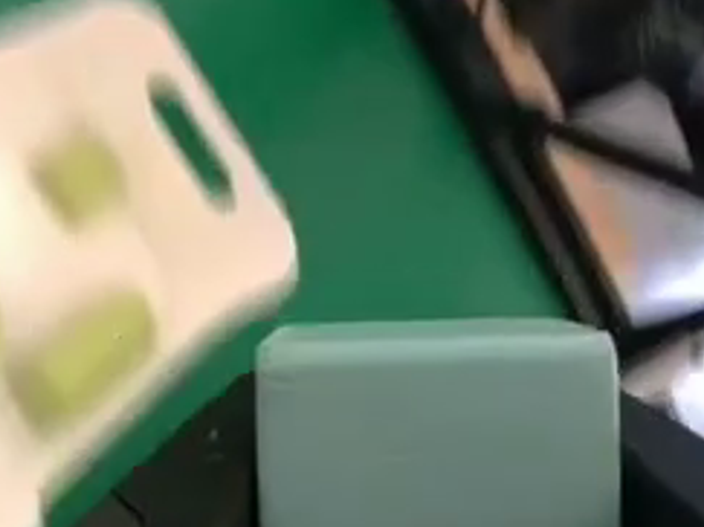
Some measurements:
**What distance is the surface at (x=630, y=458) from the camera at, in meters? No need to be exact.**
0.08m

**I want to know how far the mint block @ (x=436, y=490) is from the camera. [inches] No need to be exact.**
3in

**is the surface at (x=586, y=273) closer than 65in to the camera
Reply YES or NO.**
YES

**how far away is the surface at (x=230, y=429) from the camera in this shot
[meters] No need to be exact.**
0.09m

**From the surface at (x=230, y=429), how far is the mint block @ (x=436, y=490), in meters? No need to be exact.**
0.02m

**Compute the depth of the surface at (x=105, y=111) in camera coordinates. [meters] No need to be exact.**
0.39m

